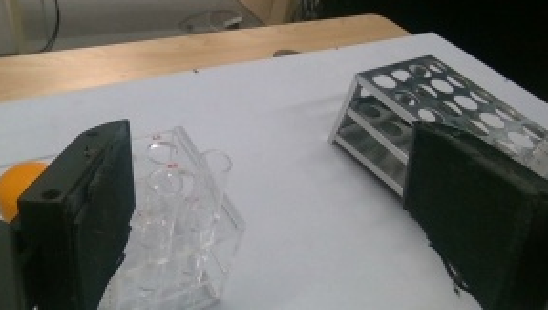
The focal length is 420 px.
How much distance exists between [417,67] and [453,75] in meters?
0.031

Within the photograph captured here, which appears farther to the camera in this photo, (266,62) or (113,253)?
(266,62)

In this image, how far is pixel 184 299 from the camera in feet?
0.779

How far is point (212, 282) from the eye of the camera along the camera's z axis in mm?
240

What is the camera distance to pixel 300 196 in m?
0.327

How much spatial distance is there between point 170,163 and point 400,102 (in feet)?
0.605

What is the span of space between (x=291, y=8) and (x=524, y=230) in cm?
190.4

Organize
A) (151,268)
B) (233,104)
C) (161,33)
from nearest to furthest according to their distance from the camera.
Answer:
(151,268) < (233,104) < (161,33)

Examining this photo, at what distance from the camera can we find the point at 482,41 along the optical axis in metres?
1.164

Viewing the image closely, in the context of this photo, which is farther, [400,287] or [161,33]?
[161,33]

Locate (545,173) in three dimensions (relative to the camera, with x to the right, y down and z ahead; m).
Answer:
(0.162, 0.011, 0.269)

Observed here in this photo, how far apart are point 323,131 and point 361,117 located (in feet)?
0.178

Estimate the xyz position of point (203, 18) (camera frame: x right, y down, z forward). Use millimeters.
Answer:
(-342, -659, 1958)

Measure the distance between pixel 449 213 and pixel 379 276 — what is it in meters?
0.216

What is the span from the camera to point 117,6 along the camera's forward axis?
1.859 m

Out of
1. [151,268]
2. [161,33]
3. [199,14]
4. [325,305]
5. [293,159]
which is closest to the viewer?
[151,268]

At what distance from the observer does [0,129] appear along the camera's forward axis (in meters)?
0.297

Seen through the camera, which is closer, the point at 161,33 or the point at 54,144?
the point at 54,144

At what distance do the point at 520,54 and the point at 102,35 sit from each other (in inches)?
57.31

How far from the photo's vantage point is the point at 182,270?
0.704 feet

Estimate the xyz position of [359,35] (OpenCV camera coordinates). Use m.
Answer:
(0.124, -0.174, 0.617)

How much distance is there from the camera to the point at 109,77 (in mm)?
408

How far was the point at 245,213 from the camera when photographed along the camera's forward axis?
0.301m
